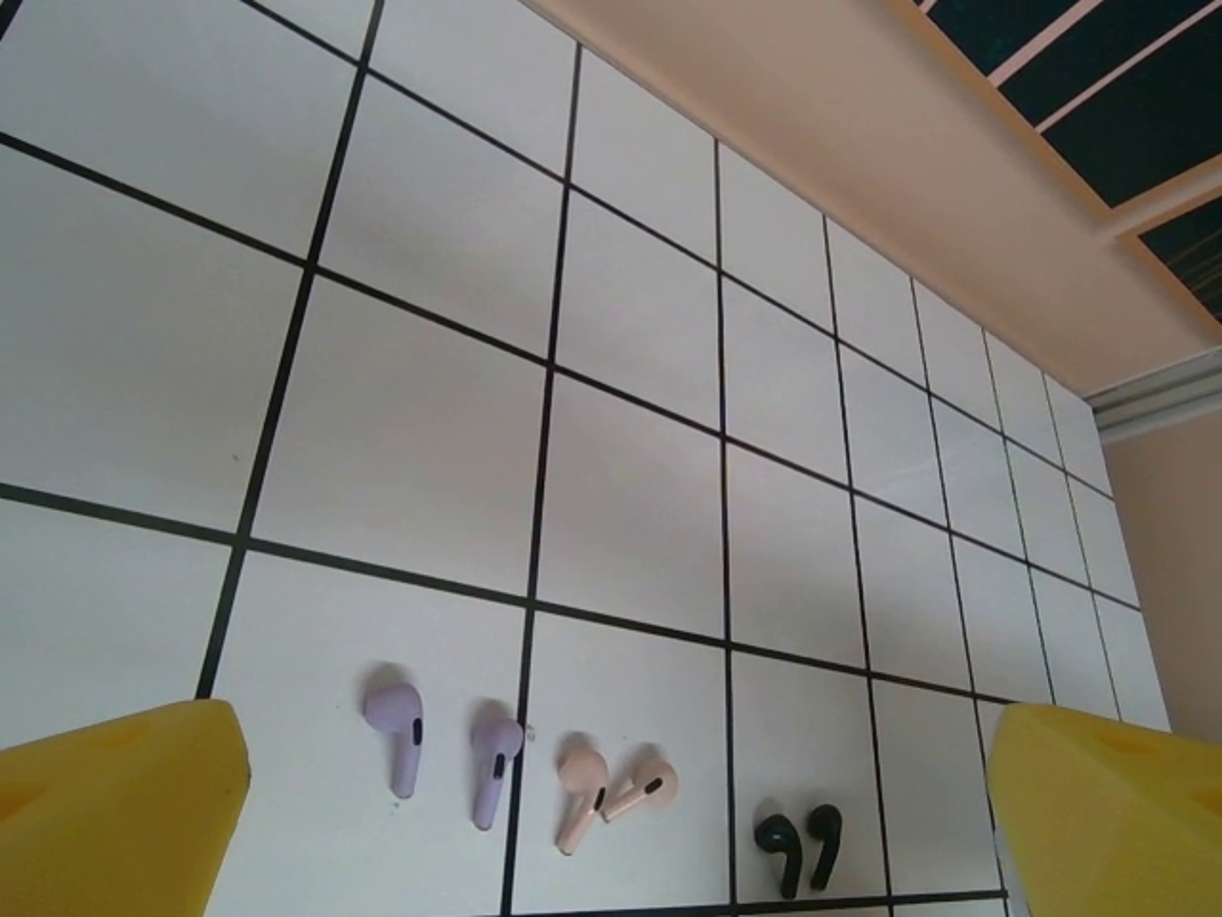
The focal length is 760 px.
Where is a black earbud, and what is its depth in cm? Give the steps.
Location: (774, 831)
Opposite edges: (766, 817), (799, 882)
Size in pixels = √((799 − 766)² + (882 − 817)²) = 73 px
True size ≈ 2.9 cm
Distance = focal length × true size / size in pixels = 760 × 2.9 / 73 = 30.2 cm
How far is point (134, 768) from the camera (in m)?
0.072
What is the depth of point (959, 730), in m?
0.414
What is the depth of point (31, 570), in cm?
18.8
